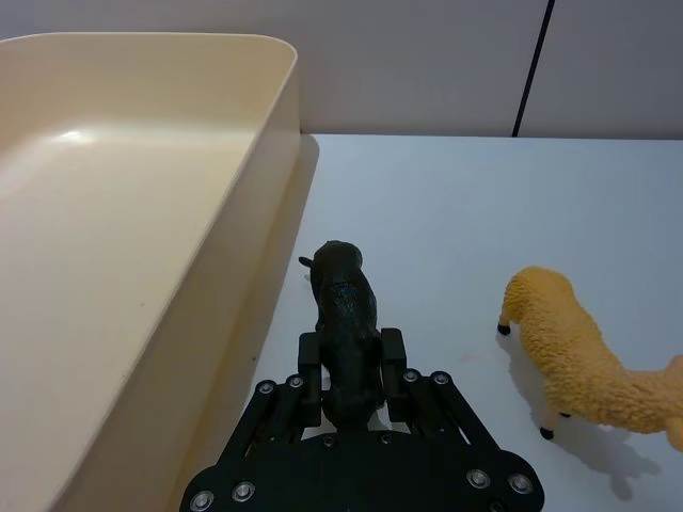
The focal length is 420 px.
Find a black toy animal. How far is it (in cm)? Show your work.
Position in the image: (342, 289)
Endpoints: (319, 339), (377, 330)
Size in the image = sqrt((377 - 319)**2 + (339 - 330)**2) = 59 px
True size ~ 2.3 cm
Distance = focal length * true size / size in the image = 420 * 2.3 / 59 = 16.4 cm
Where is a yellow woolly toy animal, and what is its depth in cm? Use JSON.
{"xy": [576, 362], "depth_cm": 14.6}
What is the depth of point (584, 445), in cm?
17.4
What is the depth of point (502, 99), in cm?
32.9
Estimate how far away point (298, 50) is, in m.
0.315
